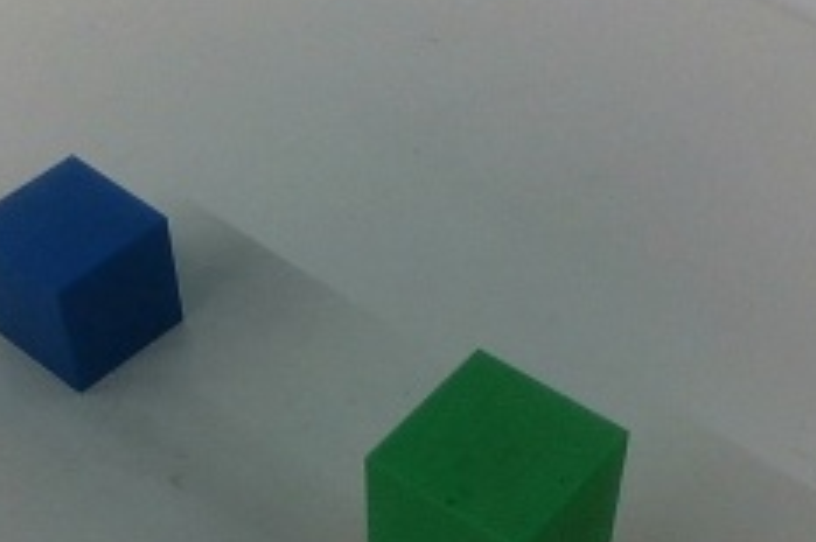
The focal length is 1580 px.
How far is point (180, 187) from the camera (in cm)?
62.2
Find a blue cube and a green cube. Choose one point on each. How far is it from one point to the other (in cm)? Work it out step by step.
Blue cube: at (64, 246), depth ≈ 53.5 cm
Green cube: at (492, 473), depth ≈ 40.0 cm
Offset in the image plane ≈ 15.3 cm
Depth offset = 53.5 − 40.0 = 13.5 cm
Total distance = √(offset in the image plane² + depth offset²) = √(15.3² + 13.5²) = 20.4 cm
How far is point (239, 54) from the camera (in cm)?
67.1
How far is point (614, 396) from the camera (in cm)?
55.3
